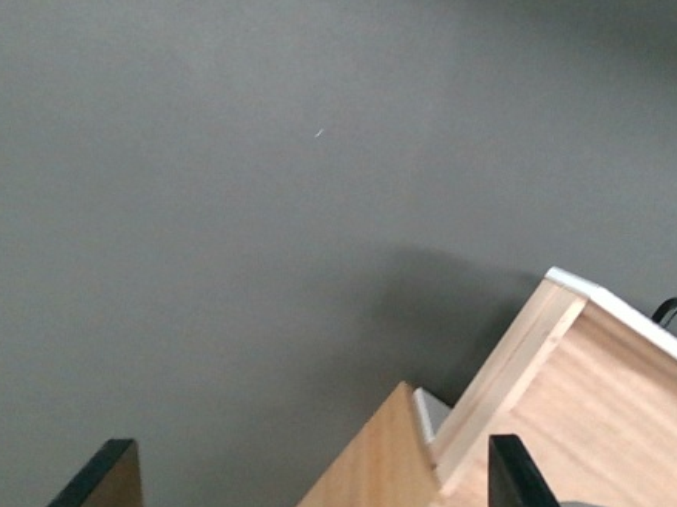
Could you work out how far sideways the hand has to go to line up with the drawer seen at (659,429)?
Right 25.9 centimeters
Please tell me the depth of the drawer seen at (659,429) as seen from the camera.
48.6 centimeters
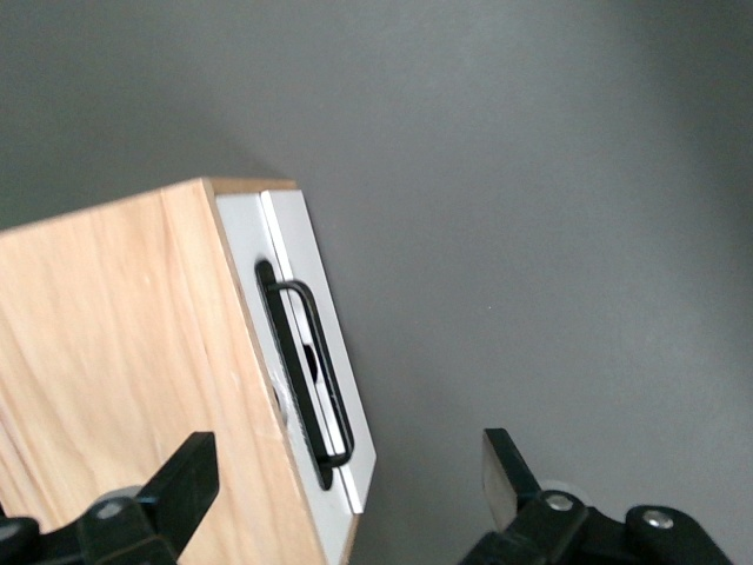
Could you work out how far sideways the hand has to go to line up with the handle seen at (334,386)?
Left 2.8 centimeters
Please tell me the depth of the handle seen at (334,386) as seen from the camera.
37.7 centimeters
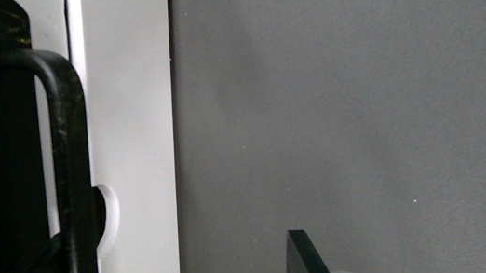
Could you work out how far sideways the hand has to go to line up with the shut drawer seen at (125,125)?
Left 3.7 centimeters
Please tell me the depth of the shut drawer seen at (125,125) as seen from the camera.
21.0 centimeters
